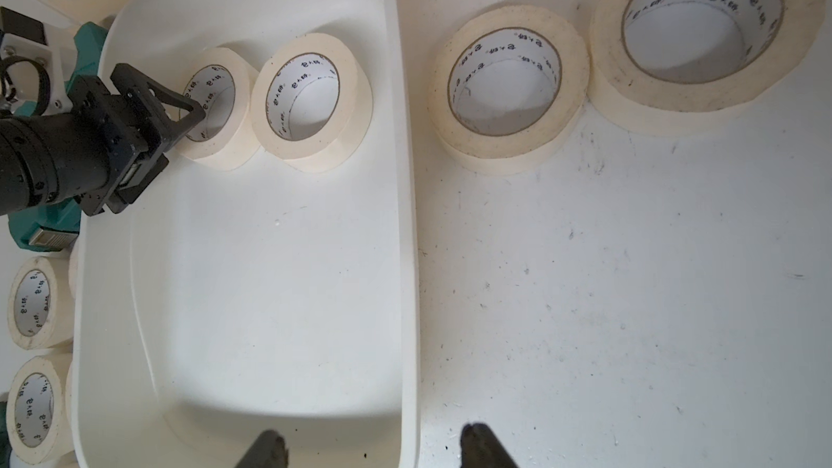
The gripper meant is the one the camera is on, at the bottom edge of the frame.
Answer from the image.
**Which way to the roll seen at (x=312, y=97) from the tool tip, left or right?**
left

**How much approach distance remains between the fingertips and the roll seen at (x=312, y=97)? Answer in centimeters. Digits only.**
33.2

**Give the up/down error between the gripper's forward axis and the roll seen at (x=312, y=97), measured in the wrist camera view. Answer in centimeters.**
5.7 up

